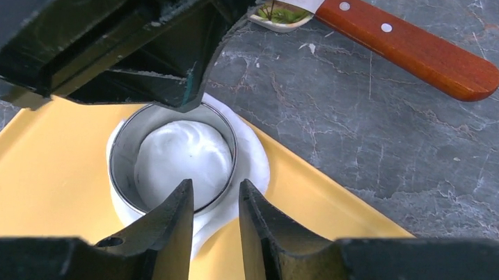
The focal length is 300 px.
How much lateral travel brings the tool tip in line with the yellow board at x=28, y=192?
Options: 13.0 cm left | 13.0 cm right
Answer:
13.0 cm left
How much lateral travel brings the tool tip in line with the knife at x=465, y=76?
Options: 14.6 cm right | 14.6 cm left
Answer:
14.6 cm right
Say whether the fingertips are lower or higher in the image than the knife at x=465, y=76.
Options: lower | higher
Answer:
lower
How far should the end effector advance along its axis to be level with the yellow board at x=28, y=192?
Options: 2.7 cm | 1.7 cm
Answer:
2.7 cm
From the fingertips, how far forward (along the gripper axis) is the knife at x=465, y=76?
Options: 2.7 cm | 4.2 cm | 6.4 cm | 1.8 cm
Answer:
6.4 cm
